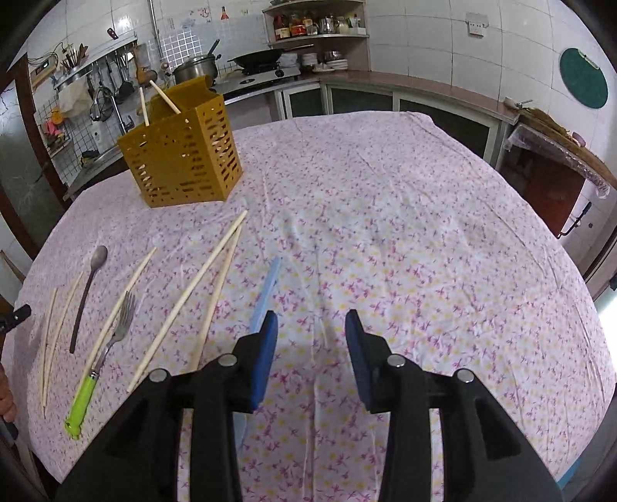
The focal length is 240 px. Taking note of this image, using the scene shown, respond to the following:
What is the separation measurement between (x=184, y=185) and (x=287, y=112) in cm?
116.7

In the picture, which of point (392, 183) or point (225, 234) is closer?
point (225, 234)

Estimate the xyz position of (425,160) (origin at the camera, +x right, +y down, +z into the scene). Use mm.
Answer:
(178, -143, 314)

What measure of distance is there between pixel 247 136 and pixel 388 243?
0.408 metres

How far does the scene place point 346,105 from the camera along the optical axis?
4.008 feet

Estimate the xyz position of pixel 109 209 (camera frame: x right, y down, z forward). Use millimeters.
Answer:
(-409, -92, 352)

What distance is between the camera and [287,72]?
3.593 ft

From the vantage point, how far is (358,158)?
1.083 feet

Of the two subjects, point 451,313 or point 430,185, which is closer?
point 451,313

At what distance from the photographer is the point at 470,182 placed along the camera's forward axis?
0.877ft

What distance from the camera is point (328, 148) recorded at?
14.41 inches

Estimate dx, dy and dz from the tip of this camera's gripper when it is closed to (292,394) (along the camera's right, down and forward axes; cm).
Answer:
(-1.2, 5.5, 0.7)

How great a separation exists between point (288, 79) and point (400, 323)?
1464 millimetres

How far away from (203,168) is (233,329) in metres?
0.206

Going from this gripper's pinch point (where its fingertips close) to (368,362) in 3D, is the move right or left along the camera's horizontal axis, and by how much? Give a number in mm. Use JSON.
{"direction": "right", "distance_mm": 21}

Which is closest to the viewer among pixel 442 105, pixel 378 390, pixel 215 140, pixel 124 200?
pixel 378 390

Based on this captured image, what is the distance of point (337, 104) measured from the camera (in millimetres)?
1264

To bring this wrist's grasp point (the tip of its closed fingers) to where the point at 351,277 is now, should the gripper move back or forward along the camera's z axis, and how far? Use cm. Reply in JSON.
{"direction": "forward", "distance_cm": 6.5}

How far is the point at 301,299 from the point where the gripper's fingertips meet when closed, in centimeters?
5.8

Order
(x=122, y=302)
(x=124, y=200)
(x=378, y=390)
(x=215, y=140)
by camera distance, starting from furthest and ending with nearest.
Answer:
1. (x=124, y=200)
2. (x=215, y=140)
3. (x=122, y=302)
4. (x=378, y=390)

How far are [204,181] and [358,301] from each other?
0.798 ft

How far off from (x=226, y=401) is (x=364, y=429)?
10.4 cm

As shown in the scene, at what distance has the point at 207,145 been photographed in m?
0.244

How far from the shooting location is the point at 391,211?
0.796ft

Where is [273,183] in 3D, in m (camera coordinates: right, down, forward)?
(-0.048, -0.095, 0.308)

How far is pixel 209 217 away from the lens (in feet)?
0.913
